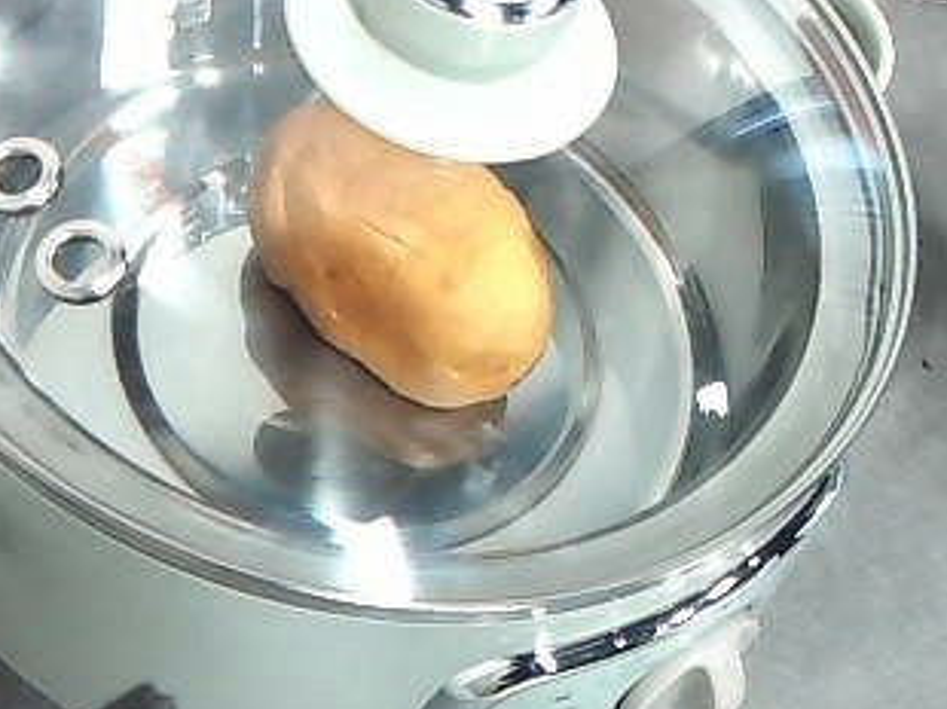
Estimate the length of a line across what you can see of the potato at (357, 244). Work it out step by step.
Real span ~ 8.4 cm
Endpoints: (252, 200), (550, 326)
Span in pixels = sqrt((550 - 252)**2 + (326 - 200)**2) = 324 px
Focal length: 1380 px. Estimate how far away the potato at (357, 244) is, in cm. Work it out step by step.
Distance from the camera = focal length * real span / span in pixels = 1380 * 8.4 / 324 = 35.8 cm
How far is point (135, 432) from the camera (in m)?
0.360
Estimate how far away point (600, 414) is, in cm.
41.7
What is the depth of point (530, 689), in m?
0.286
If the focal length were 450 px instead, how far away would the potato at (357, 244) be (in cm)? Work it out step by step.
Distance from the camera = focal length * real span / span in pixels = 450 * 8.4 / 324 = 11.7 cm
